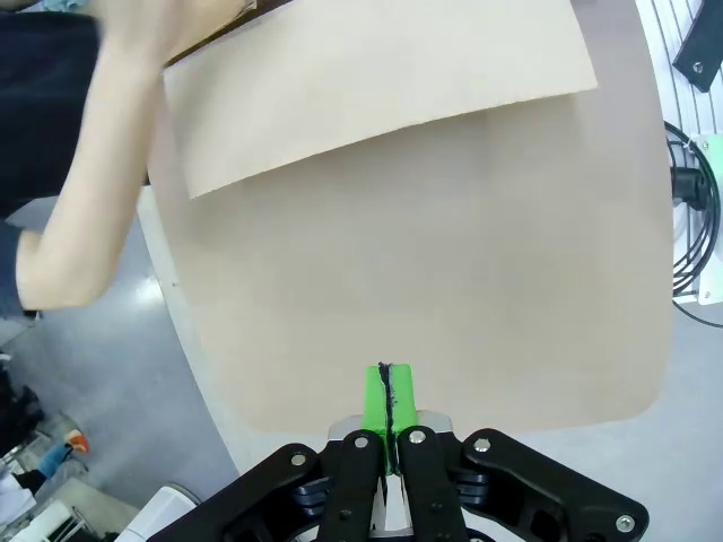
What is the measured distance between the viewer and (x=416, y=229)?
0.40 meters

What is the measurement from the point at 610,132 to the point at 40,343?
11.319ft

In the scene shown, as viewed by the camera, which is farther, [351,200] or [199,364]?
[199,364]

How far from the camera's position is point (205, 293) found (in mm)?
512

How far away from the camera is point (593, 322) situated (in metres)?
0.37

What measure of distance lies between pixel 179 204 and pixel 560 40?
1.482 ft

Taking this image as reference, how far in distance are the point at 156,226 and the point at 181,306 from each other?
1.242 ft

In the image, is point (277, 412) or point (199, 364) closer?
point (277, 412)

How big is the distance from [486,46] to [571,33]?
0.186ft

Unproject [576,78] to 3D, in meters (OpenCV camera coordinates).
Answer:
(0.135, -0.124, 0.209)

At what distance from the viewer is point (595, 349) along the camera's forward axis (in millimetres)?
383

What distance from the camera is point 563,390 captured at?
0.41 m

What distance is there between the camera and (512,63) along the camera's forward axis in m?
0.22

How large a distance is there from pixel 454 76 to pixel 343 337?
317mm

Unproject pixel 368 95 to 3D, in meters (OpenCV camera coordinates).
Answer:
(0.006, -0.122, 0.258)

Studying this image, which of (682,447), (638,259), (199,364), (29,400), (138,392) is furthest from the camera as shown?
(29,400)

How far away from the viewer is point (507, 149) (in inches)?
13.69

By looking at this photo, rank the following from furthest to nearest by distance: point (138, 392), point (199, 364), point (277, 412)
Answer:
point (138, 392) → point (199, 364) → point (277, 412)

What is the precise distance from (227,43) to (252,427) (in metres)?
0.51

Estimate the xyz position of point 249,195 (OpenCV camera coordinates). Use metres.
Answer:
(-0.125, -0.092, 0.444)

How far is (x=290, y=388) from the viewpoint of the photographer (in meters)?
0.52

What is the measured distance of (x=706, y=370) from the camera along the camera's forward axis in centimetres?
102.9
